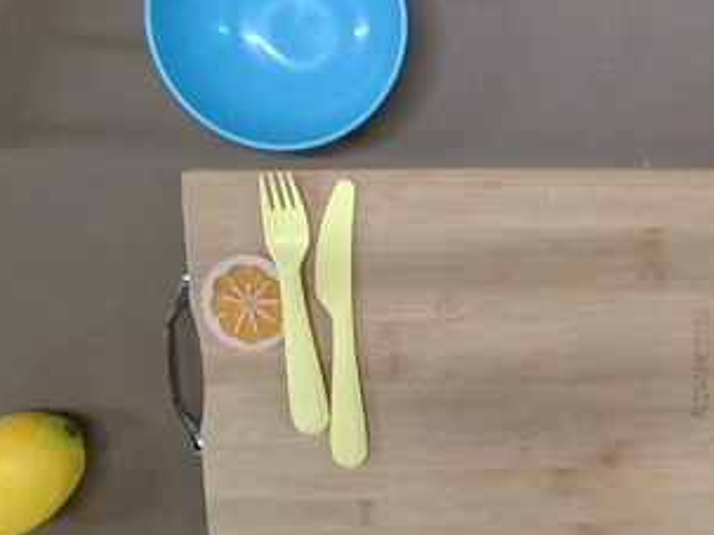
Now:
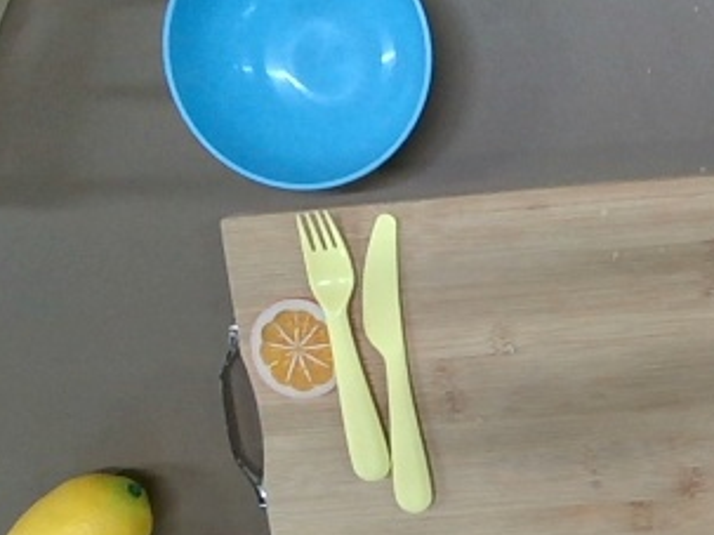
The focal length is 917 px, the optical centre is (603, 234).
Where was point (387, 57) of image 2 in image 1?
[360, 31]
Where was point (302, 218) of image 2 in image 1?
[265, 177]
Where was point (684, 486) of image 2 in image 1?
[606, 456]
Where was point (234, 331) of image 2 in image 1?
[185, 281]
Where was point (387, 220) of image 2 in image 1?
[346, 186]
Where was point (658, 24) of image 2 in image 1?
[617, 26]
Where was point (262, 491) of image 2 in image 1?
[199, 439]
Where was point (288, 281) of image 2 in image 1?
[244, 237]
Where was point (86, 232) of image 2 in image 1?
[42, 174]
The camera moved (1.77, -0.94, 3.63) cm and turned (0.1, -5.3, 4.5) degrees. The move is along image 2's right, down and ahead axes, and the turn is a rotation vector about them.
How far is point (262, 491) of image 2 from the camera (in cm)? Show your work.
Same point in image 1: (199, 439)
Lens distortion: small
With the camera's turn undone = (199, 439) rotated by (-0.1, 5.3, -4.5) degrees = (313, 460)
Shift in x = 313 - 262 = 51 px
Pixels from centre = 313 - 603 = -290 px
Depth = (focal length * move right - pixels from centre * move ahead) / shift = (917 * 1.77 - (-290) * 3.63) / 51 = (1623.09 - (-1052.7)) / 51 = 2675.79 / 51 = 52.5 cm
